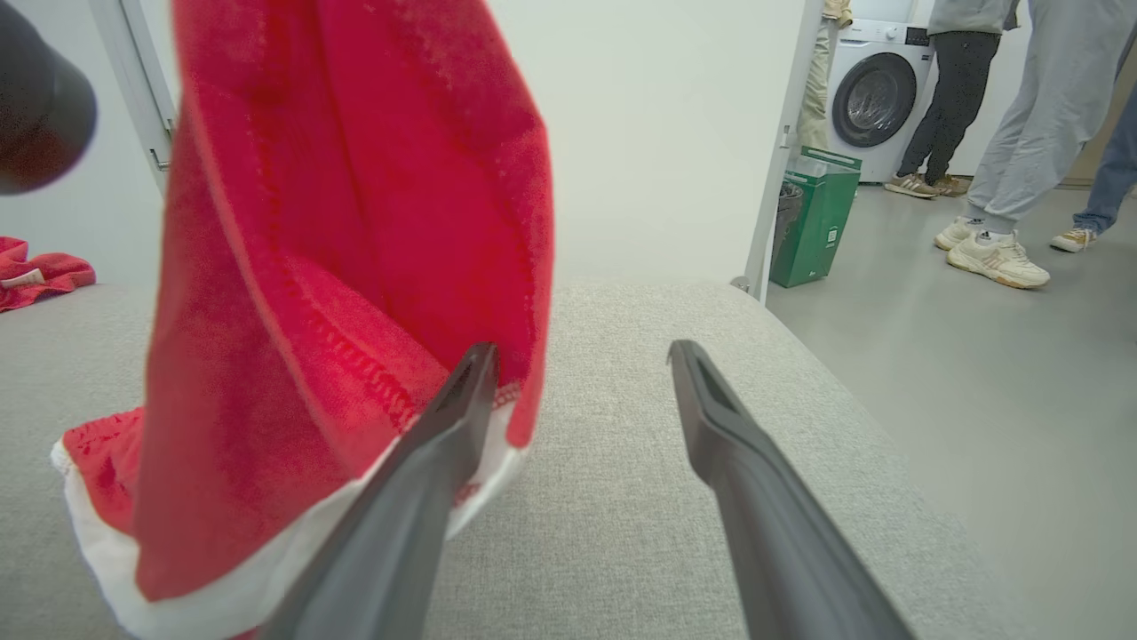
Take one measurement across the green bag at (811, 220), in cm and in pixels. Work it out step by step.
Physical span: about 41.4 cm
Endpoints: (795, 285), (828, 152)
Apparent span = sqrt((828 - 795)^2 + (285 - 152)^2) = 137 px
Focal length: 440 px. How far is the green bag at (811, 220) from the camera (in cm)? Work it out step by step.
Distance from the camera = focal length * physical span / apparent span = 440 * 41.4 / 137 = 133.0 cm
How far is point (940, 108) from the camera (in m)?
2.193
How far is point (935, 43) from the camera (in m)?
2.053
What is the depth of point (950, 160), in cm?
240.7
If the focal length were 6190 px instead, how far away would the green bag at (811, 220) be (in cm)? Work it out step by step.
Distance from the camera = focal length * physical span / apparent span = 6190 * 41.4 / 137 = 1870.6 cm
